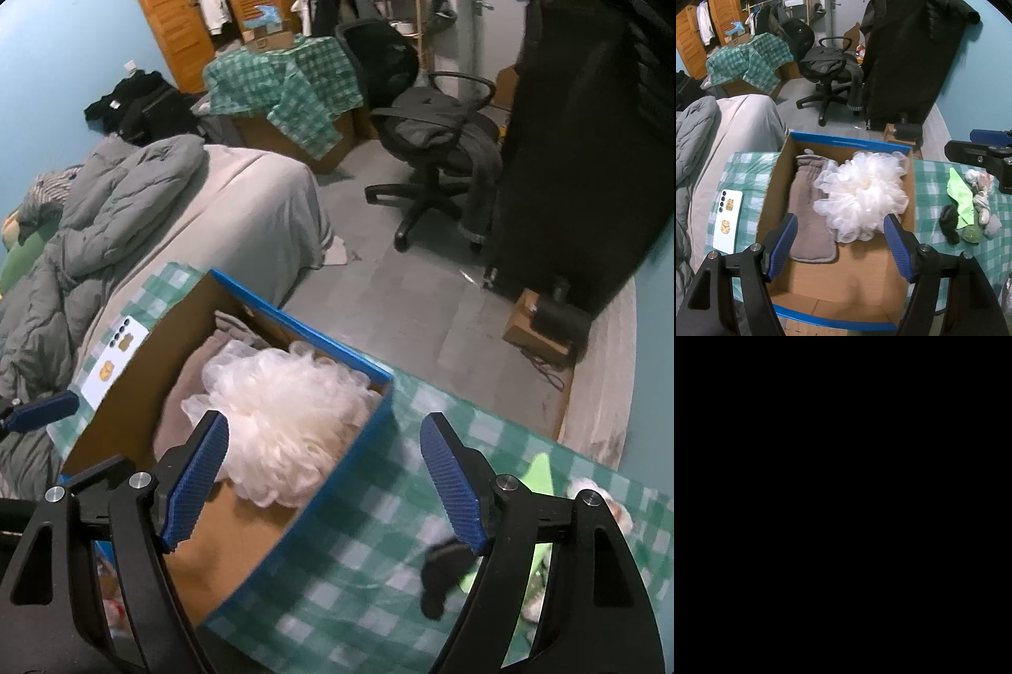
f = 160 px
Operator: How much farther away does the office chair seen at [833, 75] sit than the lime cloth seen at [961, 196]?
1) 620 mm 2) 66 mm 3) 139 mm 4) 293 mm
Robot: 1)
Operator: Taking the white phone seen at [728, 222] as the closer one, how much farther is the dark hanging coat seen at [913, 59]?
1) 408 mm 2) 94 mm 3) 45 mm 4) 195 mm
Robot: 1)
Operator: Pick the nearer of the blue-rimmed cardboard box seen at [851, 143] and the checked tablecloth seen at [933, 181].
1) the blue-rimmed cardboard box 2) the checked tablecloth
Robot: 1)
Operator: Which is farther from the spot the photo was taken from, the flat grey-brown cloth seen at [806, 206] or point [769, 133]?
1) point [769, 133] 2) the flat grey-brown cloth seen at [806, 206]
Robot: 1)
Operator: Out of point [861, 255] and point [774, 51], which one is the farther away?
1) point [774, 51] 2) point [861, 255]
Robot: 1)
Operator: I'd like to know which is nearer the camera: point [920, 195] or point [739, 86].
1) point [920, 195] 2) point [739, 86]
Robot: 1)
Operator: How much is the distance from the blue-rimmed cardboard box seen at [851, 143] to point [774, 51]?
1) 434 mm 2) 869 mm 3) 3476 mm 4) 1738 mm
Robot: 4)
Operator: Distance of point [854, 87] from camera < 580 mm?
1) No 2) Yes
Robot: 1)
